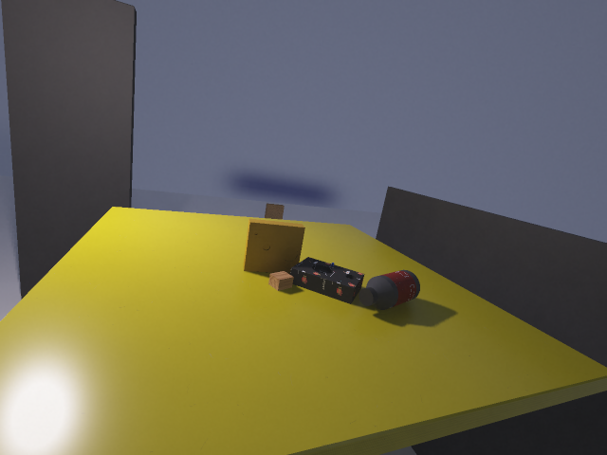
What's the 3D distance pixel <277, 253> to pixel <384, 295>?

22 centimeters

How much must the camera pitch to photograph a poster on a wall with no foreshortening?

14°

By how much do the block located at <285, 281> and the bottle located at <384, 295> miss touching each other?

12 centimeters

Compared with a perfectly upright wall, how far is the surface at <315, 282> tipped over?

1°

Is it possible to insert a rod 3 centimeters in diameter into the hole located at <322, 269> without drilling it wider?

Yep

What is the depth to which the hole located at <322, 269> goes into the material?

1 centimeter

